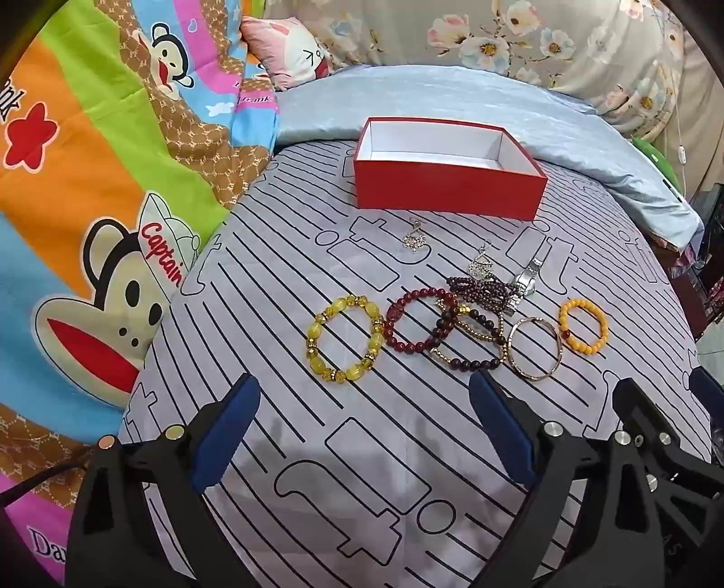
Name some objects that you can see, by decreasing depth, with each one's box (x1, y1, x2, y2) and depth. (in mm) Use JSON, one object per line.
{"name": "light blue blanket", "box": [277, 66, 704, 251], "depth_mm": 496}
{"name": "gold earring", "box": [401, 218, 426, 252], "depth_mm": 285}
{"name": "red open box", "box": [354, 117, 547, 220], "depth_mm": 272}
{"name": "gold earring", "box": [468, 240, 493, 280], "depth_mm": 258}
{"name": "dark red bead bracelet", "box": [383, 288, 457, 354], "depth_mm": 220}
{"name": "black bead bracelet", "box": [431, 306, 506, 372], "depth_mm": 198}
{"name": "yellow bead bracelet", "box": [558, 299, 609, 355], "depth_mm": 193}

